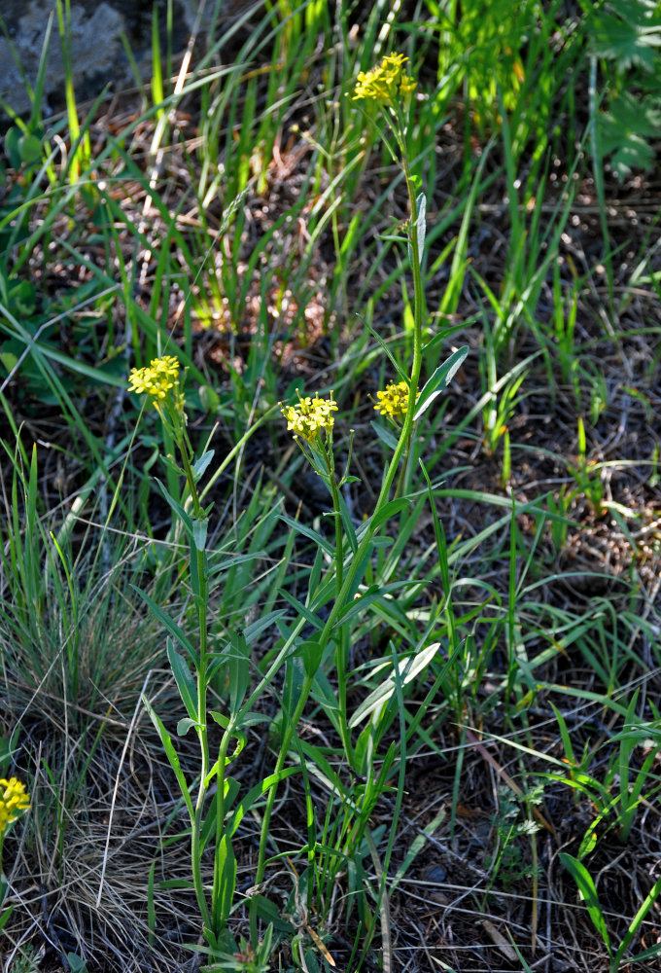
Q1. how long is the thing, the tall flowering stem at (x=394, y=102)
(A) 128 mm
(B) 236 mm
(C) 69 mm
(D) 436 mm
A1. D

Q2. How wide does the hand have to open to take the lance-shaped leaf at (x=439, y=380)?
A2. 9 mm

Q3. The narrow green leaf at (x=170, y=755), length end to end?
(A) 32 mm
(B) 67 mm
A3. B

